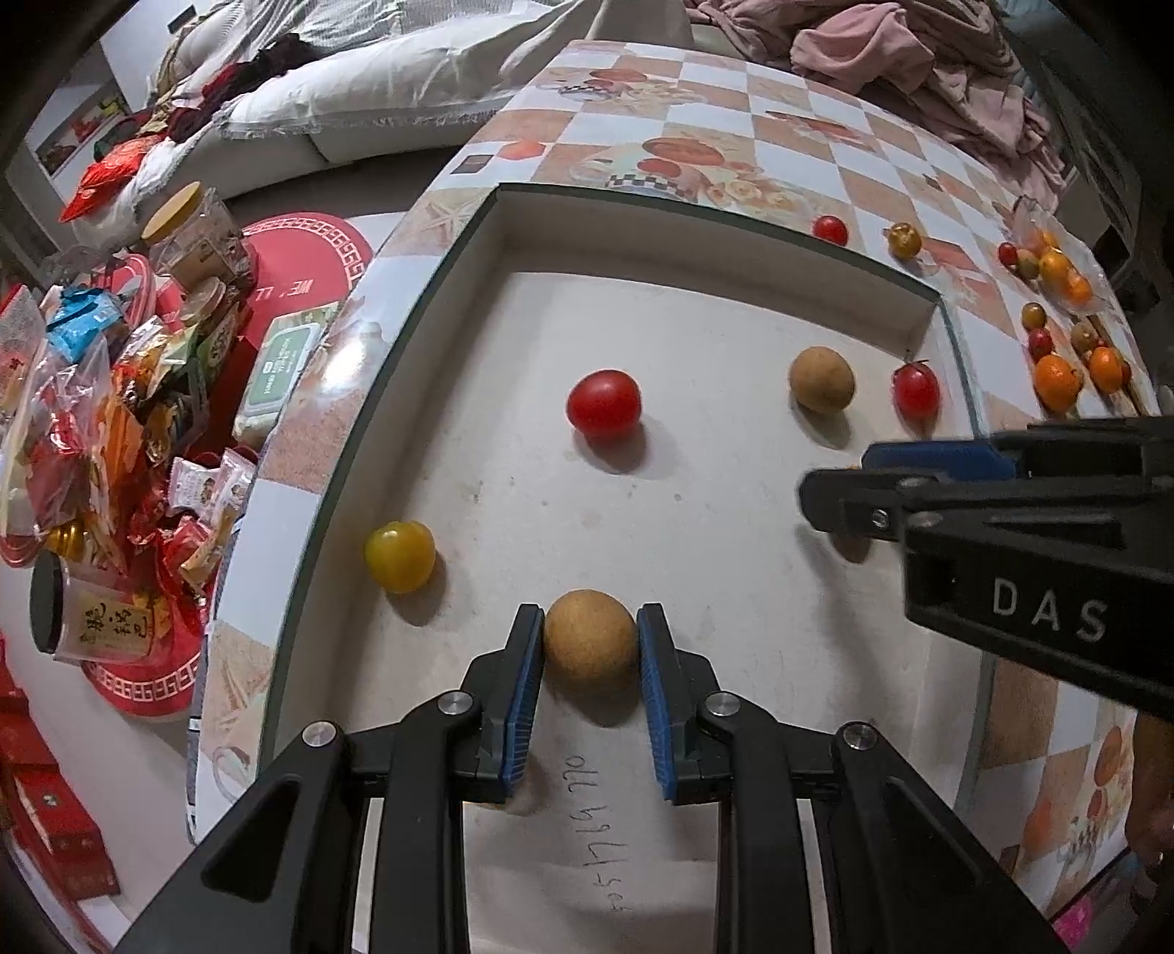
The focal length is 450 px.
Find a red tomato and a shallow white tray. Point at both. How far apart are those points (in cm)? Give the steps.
Red tomato: at (605, 402), depth ≈ 13.6 cm
Shallow white tray: at (556, 286), depth ≈ 17.9 cm
Gap across the image ≈ 6.5 cm
Depth gap = 17.9 - 13.6 = 4.3 cm
Total distance = sqrt(gap across the image^2 + depth gap^2) = sqrt(6.5^2 + 4.3^2) = 7.8 cm
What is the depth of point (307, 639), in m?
0.108
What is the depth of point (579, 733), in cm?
12.0
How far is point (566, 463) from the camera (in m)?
0.149
